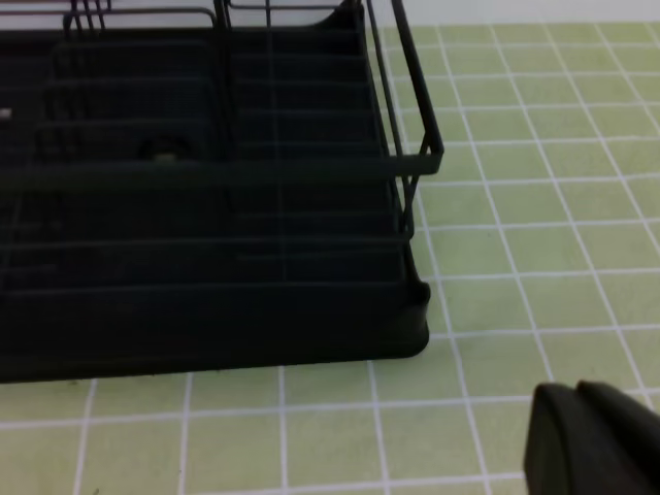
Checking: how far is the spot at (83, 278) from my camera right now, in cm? Around 37.3 centimetres.
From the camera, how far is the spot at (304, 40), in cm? Around 50.9 centimetres.
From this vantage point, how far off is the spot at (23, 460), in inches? Around 12.6 inches.
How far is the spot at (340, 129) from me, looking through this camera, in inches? Around 18.2 inches.
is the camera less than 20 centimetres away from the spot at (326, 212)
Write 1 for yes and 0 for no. 0
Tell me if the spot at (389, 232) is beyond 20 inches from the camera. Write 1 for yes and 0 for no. 0
